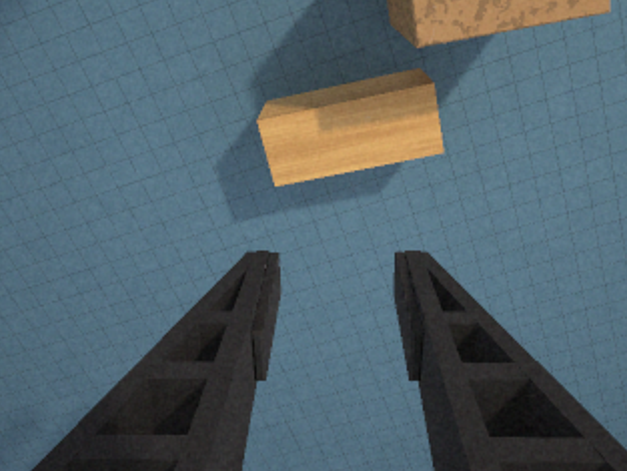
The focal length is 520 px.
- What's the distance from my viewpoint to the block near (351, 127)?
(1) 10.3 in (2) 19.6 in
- (1)
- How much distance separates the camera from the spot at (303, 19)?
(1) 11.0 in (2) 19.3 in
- (1)
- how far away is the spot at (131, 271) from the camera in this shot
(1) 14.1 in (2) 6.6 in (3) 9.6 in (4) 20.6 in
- (1)
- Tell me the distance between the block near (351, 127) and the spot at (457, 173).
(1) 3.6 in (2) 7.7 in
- (1)
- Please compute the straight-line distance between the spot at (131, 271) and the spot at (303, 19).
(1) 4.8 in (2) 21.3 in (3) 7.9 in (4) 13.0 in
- (3)
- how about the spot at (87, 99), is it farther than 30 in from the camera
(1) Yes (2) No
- (2)
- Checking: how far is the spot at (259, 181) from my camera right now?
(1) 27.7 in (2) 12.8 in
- (2)
